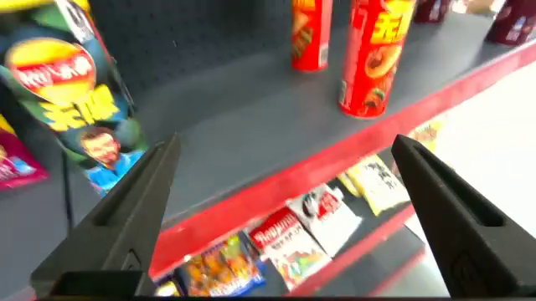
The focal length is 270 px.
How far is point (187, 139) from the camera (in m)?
0.36
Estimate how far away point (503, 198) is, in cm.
140.3
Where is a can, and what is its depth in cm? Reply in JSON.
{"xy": [380, 19], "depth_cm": 29.1}
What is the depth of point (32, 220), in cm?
29.1
